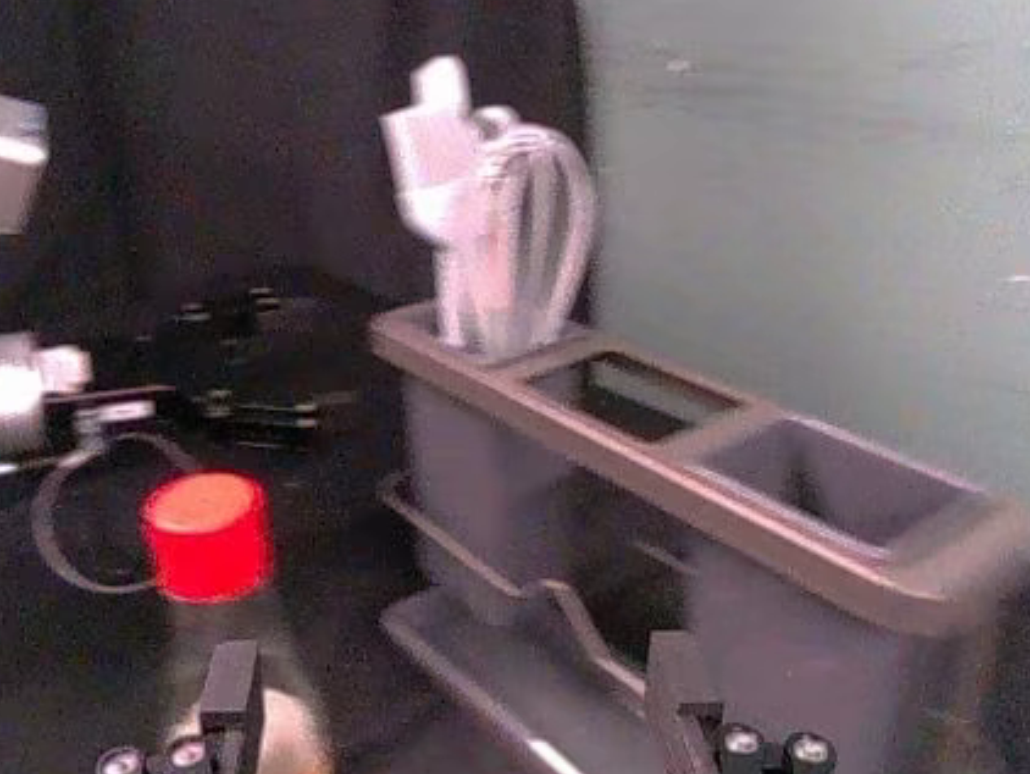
Q: Could a parallel gripper set to 0.6 inches close around the red cap? Return a boolean.
A: False
Q: How far does the camera sit from the red cap? Report lengths in inches.
A: Approximately 9.7 inches.
